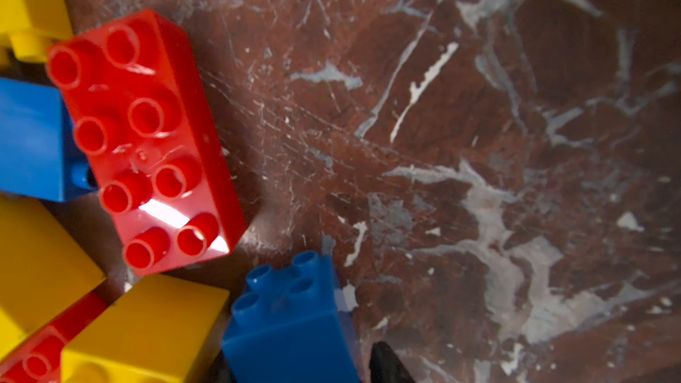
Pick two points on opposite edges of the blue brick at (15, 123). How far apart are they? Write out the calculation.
Real size ≈ 3.3 cm
Edge pixels: (3, 190), (23, 82)
Size in the image = √((23 - 3)² + (190 - 82)²) = 110 px
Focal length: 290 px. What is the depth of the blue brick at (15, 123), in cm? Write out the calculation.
Depth = focal length · real size / size in the image = 290 · 3.3 / 110 = 8.7 cm
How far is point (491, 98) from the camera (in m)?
0.088
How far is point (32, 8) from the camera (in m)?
0.079
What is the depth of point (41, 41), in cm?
8.4
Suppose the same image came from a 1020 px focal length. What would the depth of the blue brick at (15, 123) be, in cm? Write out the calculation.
Depth = focal length · real size / size in the image = 1020 · 3.3 / 110 = 30.6 cm
